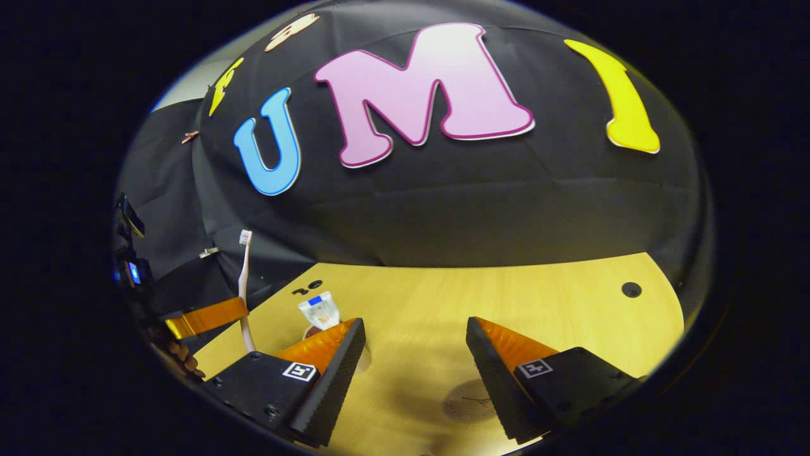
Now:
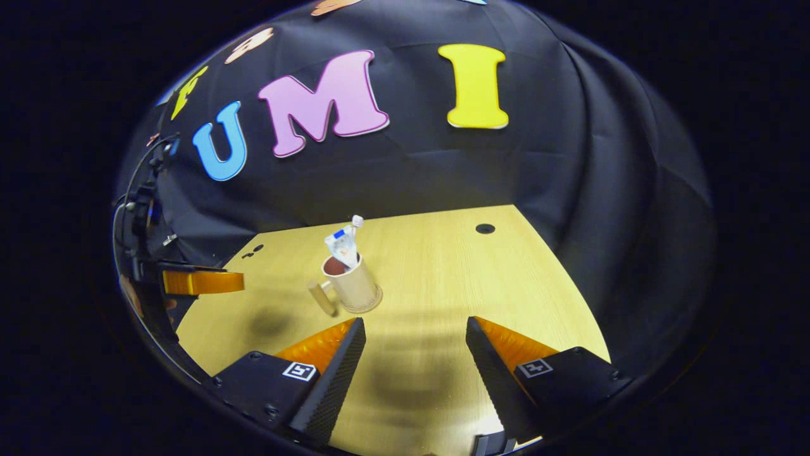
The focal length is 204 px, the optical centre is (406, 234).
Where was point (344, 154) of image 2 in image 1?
[456, 171]
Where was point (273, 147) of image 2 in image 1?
[339, 152]
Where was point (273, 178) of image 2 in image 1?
[340, 199]
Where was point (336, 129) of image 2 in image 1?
[447, 127]
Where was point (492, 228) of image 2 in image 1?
[639, 289]
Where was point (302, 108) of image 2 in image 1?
[386, 91]
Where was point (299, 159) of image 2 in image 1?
[381, 172]
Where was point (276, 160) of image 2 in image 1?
[346, 172]
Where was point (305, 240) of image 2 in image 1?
[383, 291]
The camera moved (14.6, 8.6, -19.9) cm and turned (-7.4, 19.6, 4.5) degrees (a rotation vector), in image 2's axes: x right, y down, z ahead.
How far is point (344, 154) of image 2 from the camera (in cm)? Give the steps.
In image 1: (456, 171)
Lens distortion: too large to triangulate
Estimated depth ≈ 52.9 cm
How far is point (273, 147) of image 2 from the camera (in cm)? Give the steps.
In image 1: (339, 152)
Lens distortion: too large to triangulate
Estimated depth ≈ 48.0 cm
